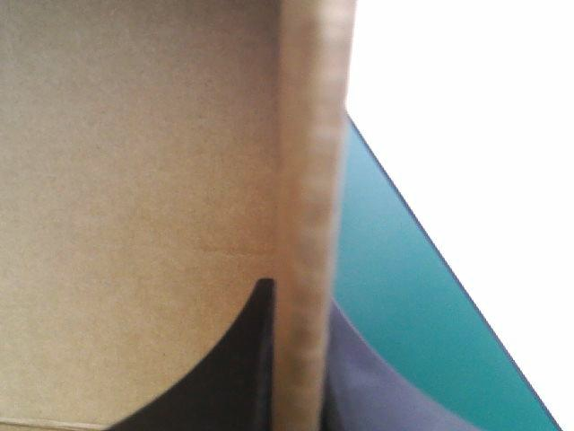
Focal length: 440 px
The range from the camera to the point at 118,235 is 15.1 cm.
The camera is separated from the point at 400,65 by 22.7 cm.
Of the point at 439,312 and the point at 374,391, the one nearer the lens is the point at 374,391.
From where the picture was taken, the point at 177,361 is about 16.4 cm away.
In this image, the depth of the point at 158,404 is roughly 6.5 cm.
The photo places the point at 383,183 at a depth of 23.2 cm.
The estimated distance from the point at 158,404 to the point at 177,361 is 10.6 cm.
